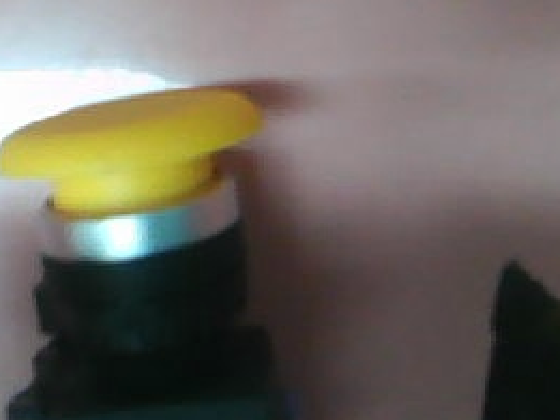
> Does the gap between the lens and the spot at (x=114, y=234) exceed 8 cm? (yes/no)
Yes.
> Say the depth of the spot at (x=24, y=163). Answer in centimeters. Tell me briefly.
About 14.1 cm.
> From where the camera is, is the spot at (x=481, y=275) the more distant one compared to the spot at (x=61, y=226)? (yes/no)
Yes.
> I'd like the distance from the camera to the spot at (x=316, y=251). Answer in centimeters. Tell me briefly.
Looks like 17.5 cm.
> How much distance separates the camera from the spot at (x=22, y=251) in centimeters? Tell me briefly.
Around 17.3 cm.
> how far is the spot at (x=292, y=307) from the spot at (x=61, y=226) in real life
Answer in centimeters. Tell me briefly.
roughly 4.8 cm
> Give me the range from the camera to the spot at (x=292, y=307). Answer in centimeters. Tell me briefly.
About 17.6 cm.
